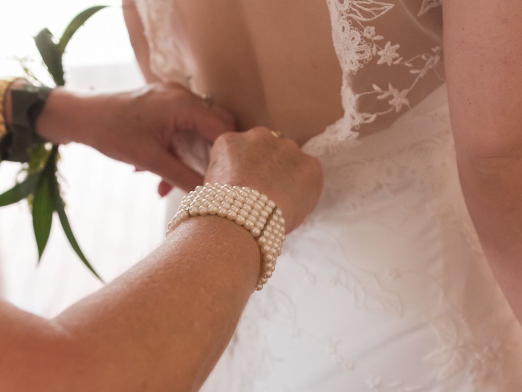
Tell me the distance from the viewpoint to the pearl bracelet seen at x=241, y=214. 21.5 inches.
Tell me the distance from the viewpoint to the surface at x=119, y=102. 30.4 inches.
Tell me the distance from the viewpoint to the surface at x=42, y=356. 17.7 inches.
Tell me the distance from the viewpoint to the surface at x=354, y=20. 23.8 inches.
